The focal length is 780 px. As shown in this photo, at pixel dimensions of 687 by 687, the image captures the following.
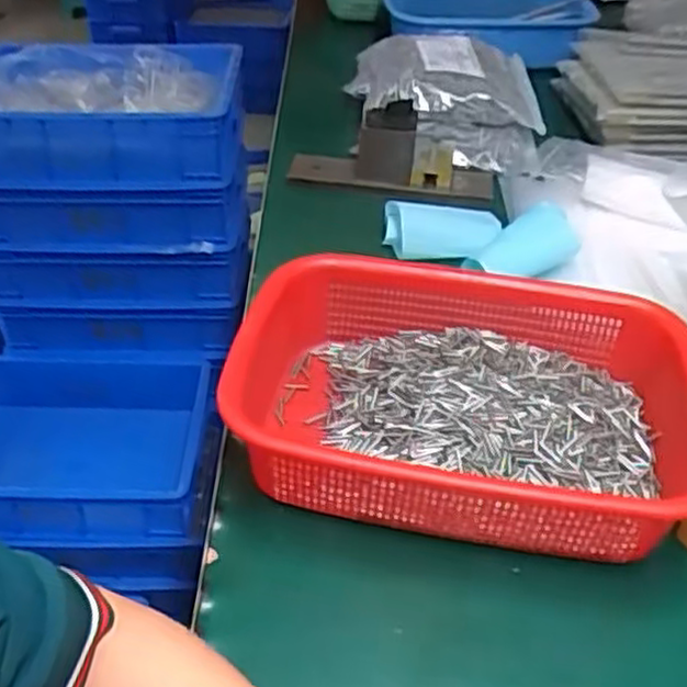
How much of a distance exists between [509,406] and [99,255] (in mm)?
837

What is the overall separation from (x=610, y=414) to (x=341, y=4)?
98.5cm

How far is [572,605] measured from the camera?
43.5 centimetres

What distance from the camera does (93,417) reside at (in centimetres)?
130.9

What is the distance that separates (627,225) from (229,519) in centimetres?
51.2

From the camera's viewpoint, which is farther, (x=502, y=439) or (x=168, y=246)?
(x=168, y=246)

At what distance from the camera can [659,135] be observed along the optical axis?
2.931 feet

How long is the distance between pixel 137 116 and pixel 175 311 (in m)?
0.312

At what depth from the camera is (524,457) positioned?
481 mm

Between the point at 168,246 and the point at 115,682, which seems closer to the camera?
the point at 115,682

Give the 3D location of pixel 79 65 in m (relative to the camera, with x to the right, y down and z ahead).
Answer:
(-0.411, -0.432, 1.209)

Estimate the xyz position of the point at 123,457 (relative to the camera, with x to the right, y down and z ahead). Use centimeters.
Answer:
(-38.0, 19.6, 131.5)

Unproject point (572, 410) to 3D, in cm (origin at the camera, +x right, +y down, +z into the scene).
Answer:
(14.9, 4.4, 51.5)

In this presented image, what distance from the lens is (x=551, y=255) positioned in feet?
2.283

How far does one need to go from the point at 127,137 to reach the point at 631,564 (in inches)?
34.34

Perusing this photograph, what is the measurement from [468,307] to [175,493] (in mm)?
607

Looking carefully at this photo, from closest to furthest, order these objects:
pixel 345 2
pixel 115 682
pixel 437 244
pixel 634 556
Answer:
pixel 115 682
pixel 634 556
pixel 437 244
pixel 345 2

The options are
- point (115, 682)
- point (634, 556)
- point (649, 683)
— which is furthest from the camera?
point (634, 556)

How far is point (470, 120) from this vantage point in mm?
870

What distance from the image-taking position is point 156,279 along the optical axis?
1199 millimetres

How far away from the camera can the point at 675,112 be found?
0.886m

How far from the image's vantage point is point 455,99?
86.2 cm
